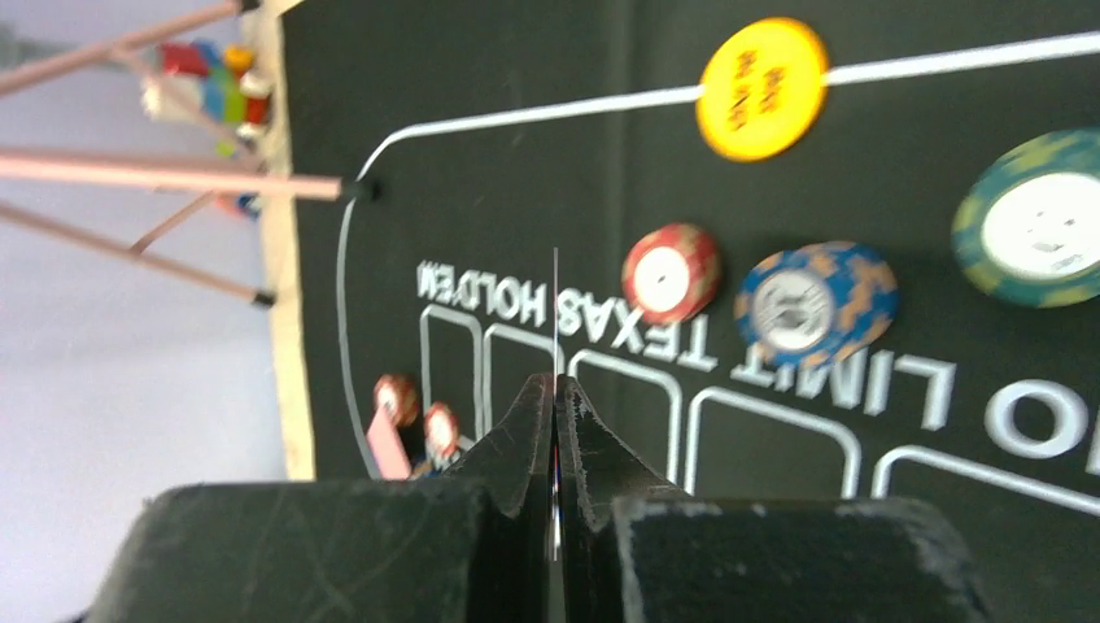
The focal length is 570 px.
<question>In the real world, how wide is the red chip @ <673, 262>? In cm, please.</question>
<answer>My estimate is 4.5cm.</answer>
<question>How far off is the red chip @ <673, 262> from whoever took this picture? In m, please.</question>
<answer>It's 0.235m away.</answer>
